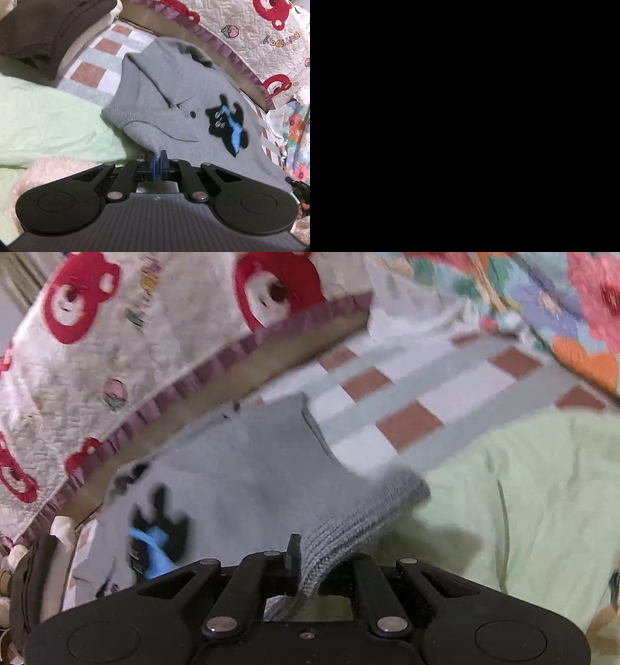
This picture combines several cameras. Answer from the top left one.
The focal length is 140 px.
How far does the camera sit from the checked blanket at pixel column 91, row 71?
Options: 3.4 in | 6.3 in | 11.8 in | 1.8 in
11.8 in
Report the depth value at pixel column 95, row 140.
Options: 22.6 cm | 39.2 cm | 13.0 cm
22.6 cm
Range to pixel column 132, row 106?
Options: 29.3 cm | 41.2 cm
29.3 cm
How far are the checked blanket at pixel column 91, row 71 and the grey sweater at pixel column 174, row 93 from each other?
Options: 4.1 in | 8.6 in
8.6 in
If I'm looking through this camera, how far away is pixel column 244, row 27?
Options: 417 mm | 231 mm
417 mm
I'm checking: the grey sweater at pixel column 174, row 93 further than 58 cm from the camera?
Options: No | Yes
No
